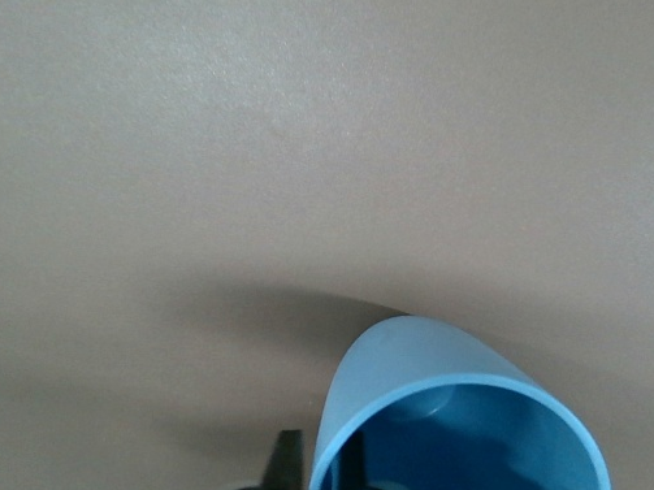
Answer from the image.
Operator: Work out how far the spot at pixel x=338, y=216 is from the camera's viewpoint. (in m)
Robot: 0.214 m
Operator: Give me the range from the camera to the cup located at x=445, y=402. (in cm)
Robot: 22.6 cm
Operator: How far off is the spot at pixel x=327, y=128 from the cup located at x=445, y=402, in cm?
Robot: 13.3 cm
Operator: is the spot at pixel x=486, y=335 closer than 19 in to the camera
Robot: yes
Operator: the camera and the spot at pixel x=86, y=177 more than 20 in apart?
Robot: no
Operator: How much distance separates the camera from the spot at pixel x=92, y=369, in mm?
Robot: 225 mm
